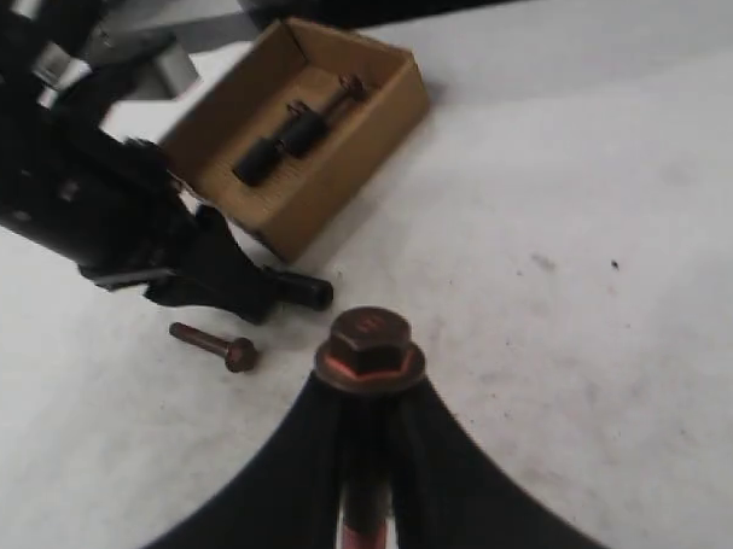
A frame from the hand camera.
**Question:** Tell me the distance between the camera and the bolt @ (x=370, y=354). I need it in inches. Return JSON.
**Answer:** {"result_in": 4.0}

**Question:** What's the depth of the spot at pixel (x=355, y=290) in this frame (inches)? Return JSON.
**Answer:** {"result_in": 13.9}

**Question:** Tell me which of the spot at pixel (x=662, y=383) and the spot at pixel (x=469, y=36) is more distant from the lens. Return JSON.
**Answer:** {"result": "spot at pixel (x=469, y=36)"}

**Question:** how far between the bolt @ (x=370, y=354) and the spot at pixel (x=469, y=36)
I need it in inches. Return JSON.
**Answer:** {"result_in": 15.6}

